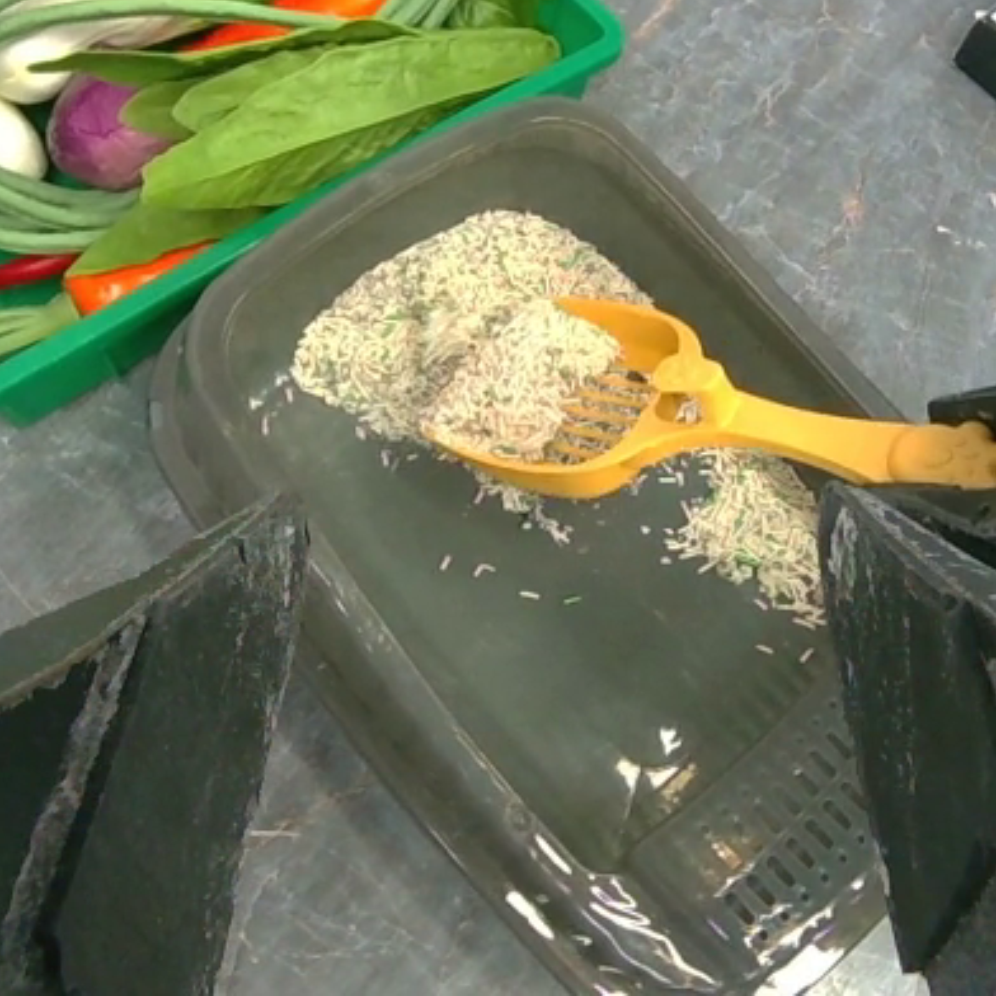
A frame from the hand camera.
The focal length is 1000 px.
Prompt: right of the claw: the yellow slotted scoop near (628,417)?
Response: Yes.

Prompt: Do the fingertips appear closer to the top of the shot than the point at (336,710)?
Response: Yes.

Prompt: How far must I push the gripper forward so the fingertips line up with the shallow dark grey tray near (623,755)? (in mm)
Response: 74 mm.

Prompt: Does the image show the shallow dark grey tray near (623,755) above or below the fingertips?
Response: Below.

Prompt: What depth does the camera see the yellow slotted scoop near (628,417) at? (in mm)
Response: 435 mm.

